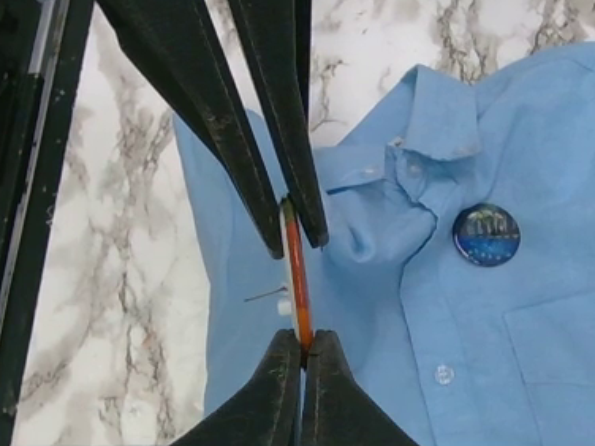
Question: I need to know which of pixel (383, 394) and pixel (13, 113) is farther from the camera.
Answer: pixel (13, 113)

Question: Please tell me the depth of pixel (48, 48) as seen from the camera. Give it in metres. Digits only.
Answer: 0.562

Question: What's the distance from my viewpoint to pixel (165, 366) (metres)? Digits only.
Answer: 0.429

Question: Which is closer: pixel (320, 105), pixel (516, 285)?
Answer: pixel (516, 285)

